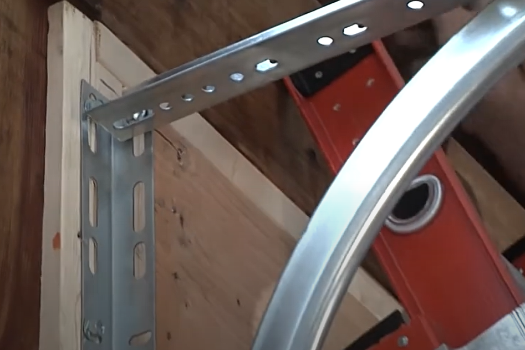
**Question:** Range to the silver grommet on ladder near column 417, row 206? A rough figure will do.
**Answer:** The camera is 79 centimetres from the silver grommet on ladder near column 417, row 206.

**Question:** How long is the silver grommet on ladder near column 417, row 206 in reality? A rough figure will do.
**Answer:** My estimate is 5 centimetres.

